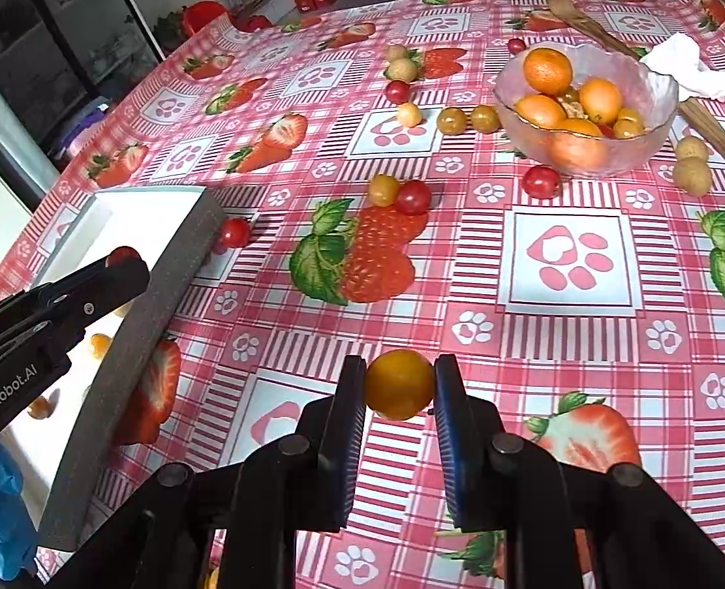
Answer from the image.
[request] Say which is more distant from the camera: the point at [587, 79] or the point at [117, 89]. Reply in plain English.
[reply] Looking at the point at [587, 79] and the point at [117, 89], the one further back is the point at [117, 89].
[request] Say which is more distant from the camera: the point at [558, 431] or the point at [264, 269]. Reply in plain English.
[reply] Looking at the point at [558, 431] and the point at [264, 269], the one further back is the point at [264, 269].
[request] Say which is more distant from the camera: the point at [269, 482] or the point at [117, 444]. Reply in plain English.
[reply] Looking at the point at [269, 482] and the point at [117, 444], the one further back is the point at [117, 444].
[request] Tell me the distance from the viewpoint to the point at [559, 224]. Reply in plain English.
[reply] The distance between the lens and the point at [559, 224] is 0.205 metres.
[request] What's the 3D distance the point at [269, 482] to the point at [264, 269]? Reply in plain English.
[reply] Taking depth into account, the point at [269, 482] and the point at [264, 269] are 0.203 metres apart.
